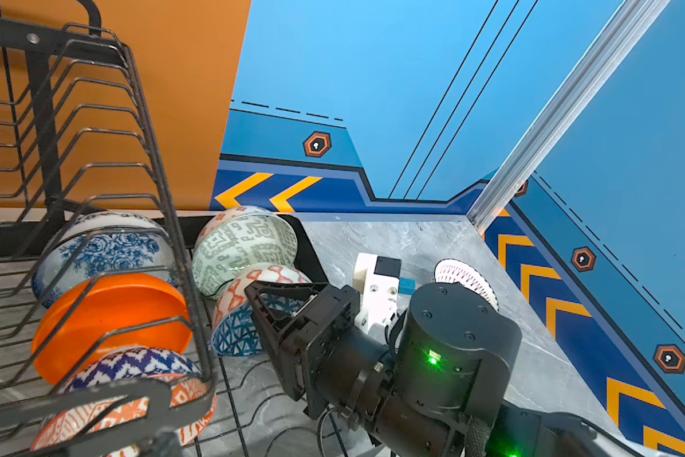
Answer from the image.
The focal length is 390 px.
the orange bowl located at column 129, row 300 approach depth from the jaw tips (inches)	7.8
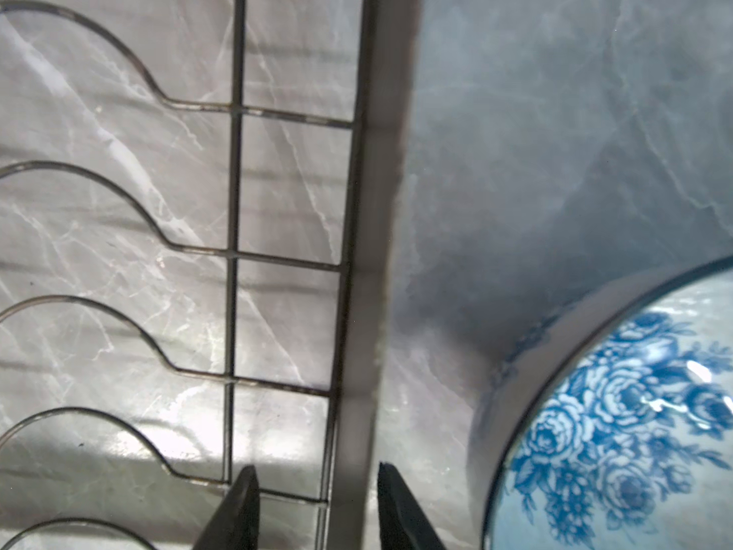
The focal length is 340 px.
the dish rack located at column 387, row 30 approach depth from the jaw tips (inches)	2.7
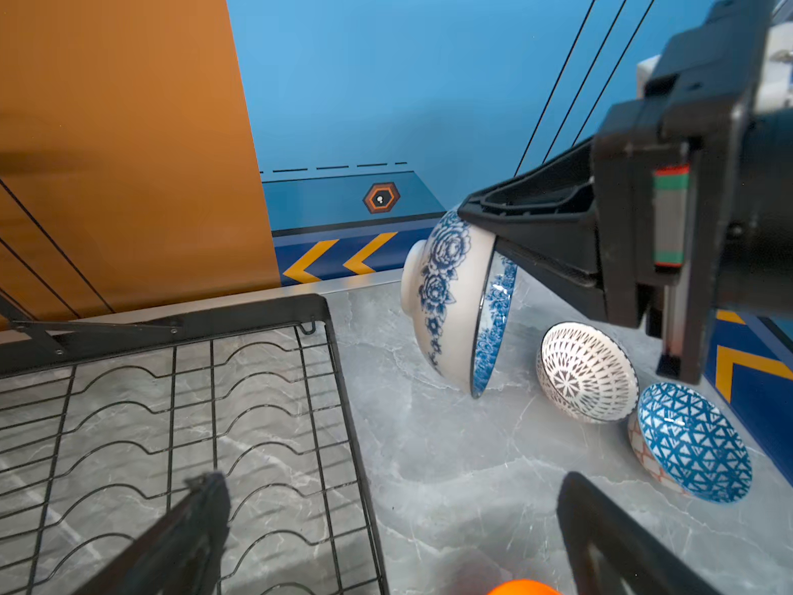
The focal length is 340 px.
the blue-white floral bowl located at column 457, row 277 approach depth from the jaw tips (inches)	3.5
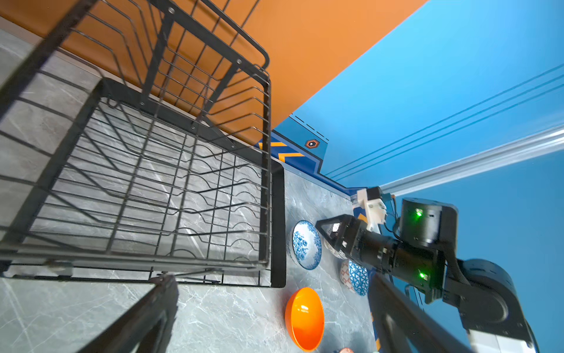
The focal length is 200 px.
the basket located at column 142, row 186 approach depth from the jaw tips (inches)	10.2
